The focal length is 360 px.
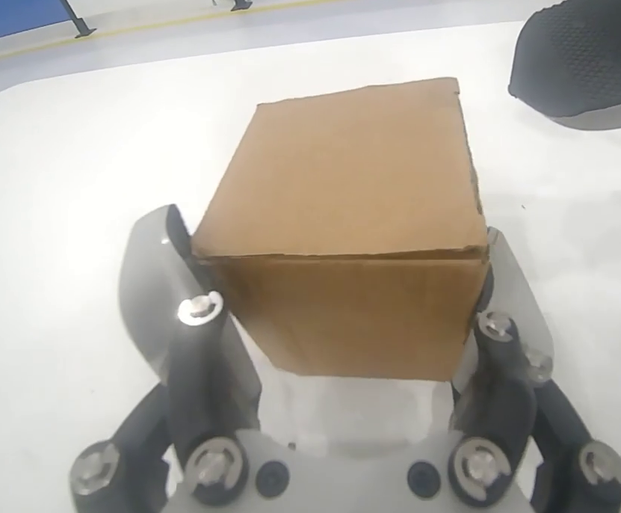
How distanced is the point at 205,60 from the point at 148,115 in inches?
4.20

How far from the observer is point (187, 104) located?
0.34 meters

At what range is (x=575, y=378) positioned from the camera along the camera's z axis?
0.13 meters

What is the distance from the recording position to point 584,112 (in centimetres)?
8.9

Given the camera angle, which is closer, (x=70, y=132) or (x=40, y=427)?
(x=40, y=427)

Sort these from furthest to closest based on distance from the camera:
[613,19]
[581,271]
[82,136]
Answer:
[82,136] > [581,271] > [613,19]

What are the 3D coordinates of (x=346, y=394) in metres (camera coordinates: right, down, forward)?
(0.015, 0.056, 0.149)

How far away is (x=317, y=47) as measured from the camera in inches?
14.30

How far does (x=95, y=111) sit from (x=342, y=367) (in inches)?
14.90

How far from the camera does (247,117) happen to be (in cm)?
30.2

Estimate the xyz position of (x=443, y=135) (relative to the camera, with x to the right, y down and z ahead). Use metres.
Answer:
(0.041, -0.038, 0.106)

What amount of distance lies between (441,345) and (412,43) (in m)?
0.32

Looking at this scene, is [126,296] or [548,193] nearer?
[126,296]

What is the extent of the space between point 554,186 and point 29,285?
1.047 feet

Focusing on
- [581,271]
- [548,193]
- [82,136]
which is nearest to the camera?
[581,271]

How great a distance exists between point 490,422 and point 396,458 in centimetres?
2.1

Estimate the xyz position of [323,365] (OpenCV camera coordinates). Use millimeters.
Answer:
(5, 42, 143)

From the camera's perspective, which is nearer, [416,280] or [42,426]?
[416,280]

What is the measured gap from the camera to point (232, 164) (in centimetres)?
12.4

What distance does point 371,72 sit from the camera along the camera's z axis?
306 mm

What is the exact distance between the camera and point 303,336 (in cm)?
12.6

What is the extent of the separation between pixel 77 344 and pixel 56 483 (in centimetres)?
6.5

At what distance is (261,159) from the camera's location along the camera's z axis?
0.12 meters
